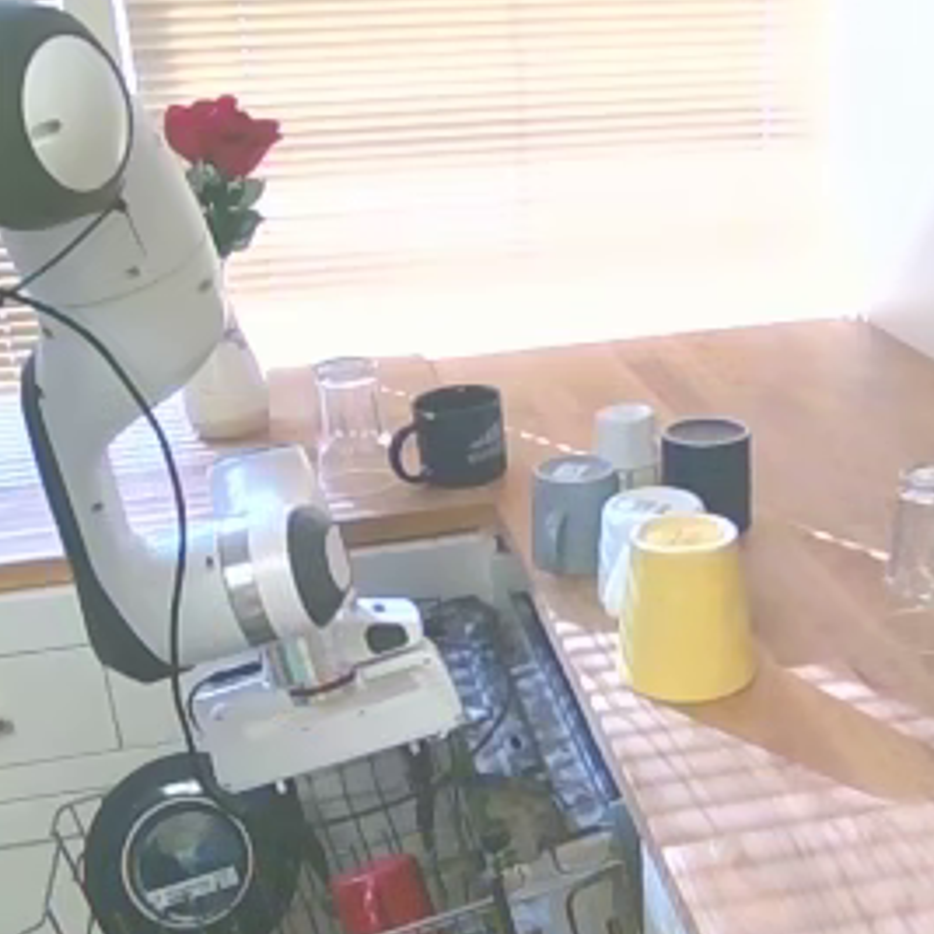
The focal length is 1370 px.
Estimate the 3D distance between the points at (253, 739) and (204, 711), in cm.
4.5
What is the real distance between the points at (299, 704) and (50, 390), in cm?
34.7
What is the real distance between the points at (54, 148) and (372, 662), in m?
0.526
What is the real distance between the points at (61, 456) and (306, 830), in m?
0.392
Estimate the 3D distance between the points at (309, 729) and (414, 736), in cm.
8.3
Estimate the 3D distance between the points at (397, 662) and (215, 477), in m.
0.197
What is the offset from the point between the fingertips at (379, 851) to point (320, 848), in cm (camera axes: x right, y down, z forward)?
-4.5, -0.7, -2.0
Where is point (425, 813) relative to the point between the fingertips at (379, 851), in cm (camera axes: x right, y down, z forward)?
3.8, -3.4, -1.4
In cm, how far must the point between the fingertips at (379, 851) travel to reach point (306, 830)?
6.5
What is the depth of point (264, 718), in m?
1.069
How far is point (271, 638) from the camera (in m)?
0.952
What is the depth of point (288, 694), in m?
1.065
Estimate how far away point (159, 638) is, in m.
0.930
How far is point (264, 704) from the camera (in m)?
1.064
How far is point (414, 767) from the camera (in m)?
1.100
